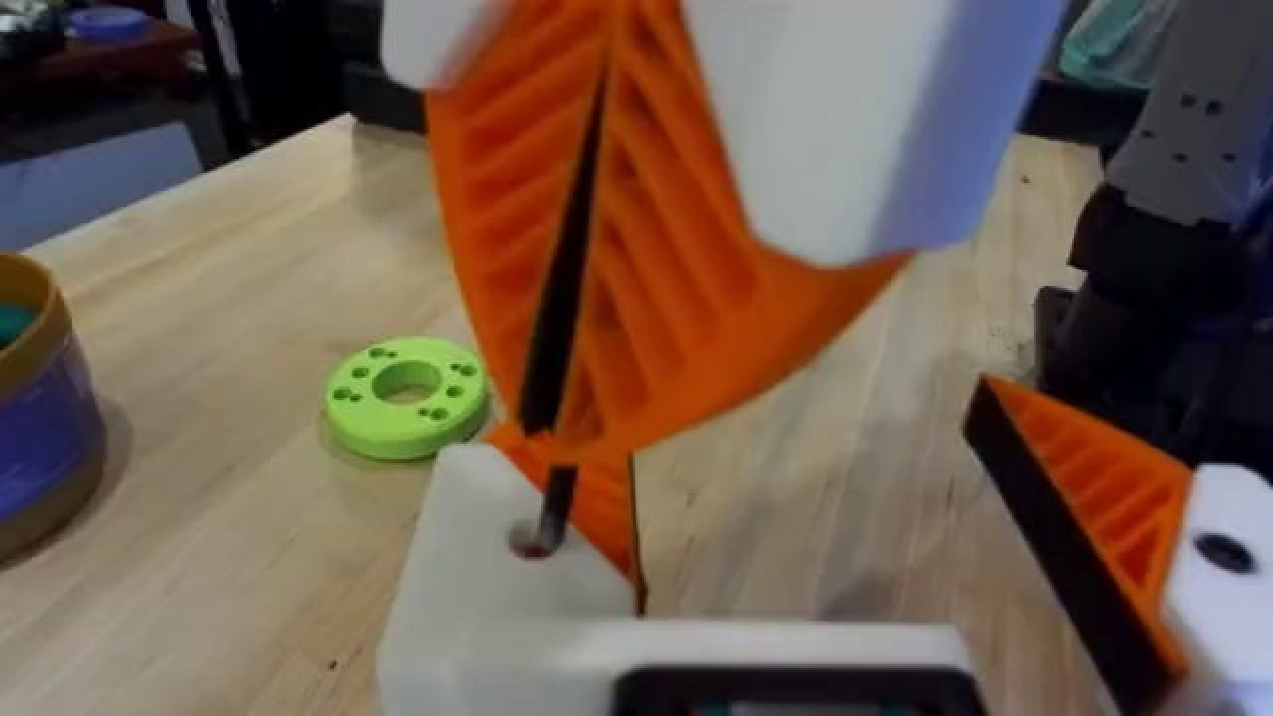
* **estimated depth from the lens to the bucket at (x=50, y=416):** 0.311 m.
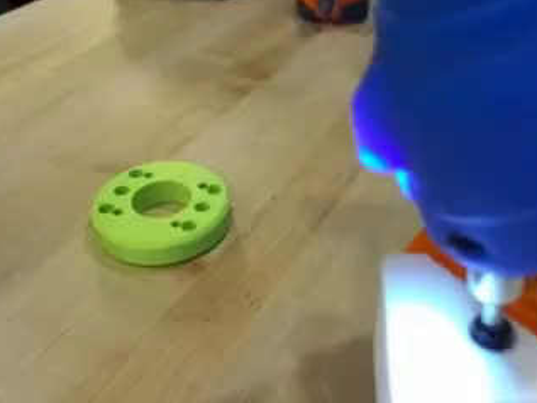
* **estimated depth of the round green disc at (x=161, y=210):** 0.422 m.
